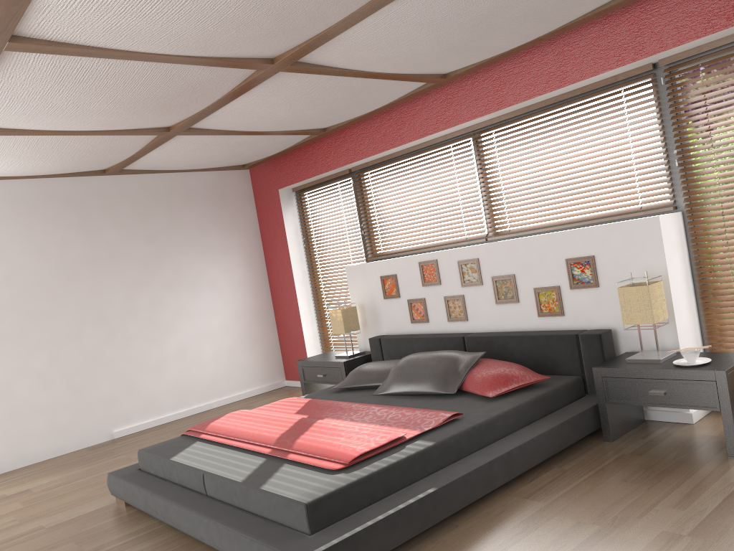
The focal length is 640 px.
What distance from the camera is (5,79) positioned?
303 cm

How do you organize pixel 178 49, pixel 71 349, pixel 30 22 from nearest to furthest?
pixel 30 22, pixel 178 49, pixel 71 349

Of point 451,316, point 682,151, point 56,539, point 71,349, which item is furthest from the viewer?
point 71,349

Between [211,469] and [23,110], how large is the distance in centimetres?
218

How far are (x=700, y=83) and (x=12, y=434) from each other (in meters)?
5.68

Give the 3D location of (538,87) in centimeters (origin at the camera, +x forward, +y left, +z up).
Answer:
(418, -113, 123)

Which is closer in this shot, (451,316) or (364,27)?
(364,27)

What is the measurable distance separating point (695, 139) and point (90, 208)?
4.97 m

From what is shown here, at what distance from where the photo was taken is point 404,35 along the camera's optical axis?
129 inches

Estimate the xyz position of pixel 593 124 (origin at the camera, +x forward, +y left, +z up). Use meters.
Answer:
(4.10, -1.46, 0.97)

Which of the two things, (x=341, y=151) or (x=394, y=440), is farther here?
(x=341, y=151)

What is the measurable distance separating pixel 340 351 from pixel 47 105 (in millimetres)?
3342

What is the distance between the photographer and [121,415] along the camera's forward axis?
588cm

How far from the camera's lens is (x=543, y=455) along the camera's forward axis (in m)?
3.30

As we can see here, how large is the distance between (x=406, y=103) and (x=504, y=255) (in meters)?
1.53

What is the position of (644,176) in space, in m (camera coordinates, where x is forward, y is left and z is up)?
(3.98, -1.74, 0.62)

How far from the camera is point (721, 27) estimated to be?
3324 millimetres

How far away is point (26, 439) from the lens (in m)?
5.37

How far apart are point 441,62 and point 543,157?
1064 mm

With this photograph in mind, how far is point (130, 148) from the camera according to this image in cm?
481

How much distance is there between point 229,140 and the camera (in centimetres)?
510

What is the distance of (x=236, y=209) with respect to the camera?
6849 mm

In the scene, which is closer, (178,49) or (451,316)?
(178,49)
